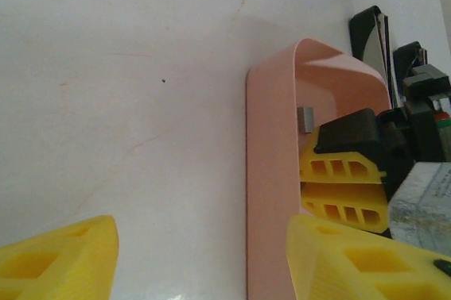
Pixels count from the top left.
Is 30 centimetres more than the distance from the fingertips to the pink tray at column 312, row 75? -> Yes
